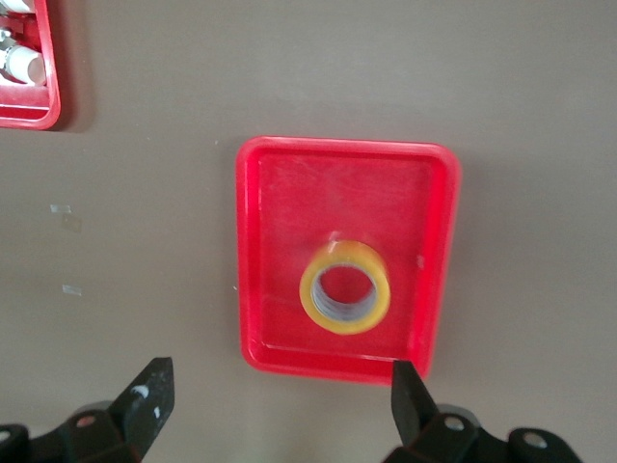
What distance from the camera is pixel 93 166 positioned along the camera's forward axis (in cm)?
51.4

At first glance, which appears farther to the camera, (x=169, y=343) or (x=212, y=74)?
(x=169, y=343)

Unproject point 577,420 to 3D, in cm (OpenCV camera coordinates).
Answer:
(38.2, 26.8, 52.9)

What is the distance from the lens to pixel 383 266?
483 mm

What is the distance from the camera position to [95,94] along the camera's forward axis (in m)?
0.483

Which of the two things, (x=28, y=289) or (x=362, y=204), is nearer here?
(x=362, y=204)

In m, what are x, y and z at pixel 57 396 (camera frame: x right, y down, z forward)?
(-0.449, 0.290, 0.654)

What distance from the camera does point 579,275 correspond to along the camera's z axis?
46.8 cm

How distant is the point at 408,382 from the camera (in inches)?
5.02

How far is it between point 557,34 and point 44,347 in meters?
0.853

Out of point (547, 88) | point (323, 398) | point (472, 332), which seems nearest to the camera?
point (547, 88)

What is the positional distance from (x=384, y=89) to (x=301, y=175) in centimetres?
14.3

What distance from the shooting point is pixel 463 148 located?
442 mm

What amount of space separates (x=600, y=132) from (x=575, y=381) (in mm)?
335

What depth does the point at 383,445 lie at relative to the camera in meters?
0.589

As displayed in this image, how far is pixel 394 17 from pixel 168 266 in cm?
43.9

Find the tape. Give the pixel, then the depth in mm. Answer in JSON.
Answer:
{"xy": [346, 286], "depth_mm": 517}

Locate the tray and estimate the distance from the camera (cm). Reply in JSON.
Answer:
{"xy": [252, 241], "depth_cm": 49.5}

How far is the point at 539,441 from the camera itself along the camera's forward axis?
9.5 cm
